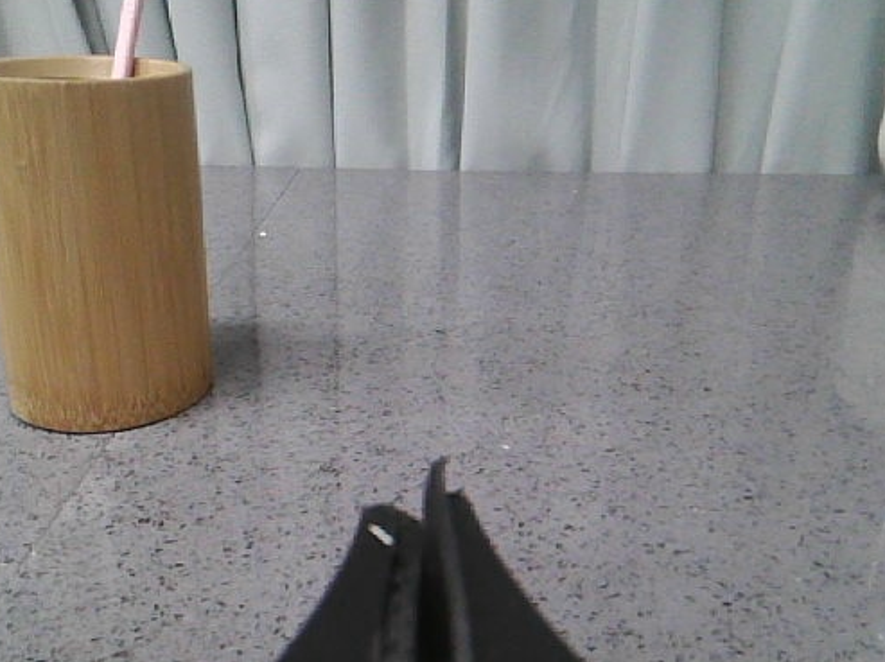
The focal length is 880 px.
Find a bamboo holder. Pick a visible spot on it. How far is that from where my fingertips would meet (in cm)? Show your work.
Where the fingertips would meet: at (424, 569), depth ≈ 11.7 cm
Bamboo holder: at (81, 155), depth ≈ 29.8 cm
Ahead = object depth − fingertip depth = 29.8 − 11.7 = 18.1 cm
Right of the fingertips ≈ -11.0 cm
Down from the fingertips ≈ -9.0 cm
Straight-line distance = √(ahead² + right² + down²) = √(18.1² + (-11.0)² + (-9.0)²) = 23.0 cm
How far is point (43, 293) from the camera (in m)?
0.315
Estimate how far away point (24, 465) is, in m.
0.317
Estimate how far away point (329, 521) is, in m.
0.287
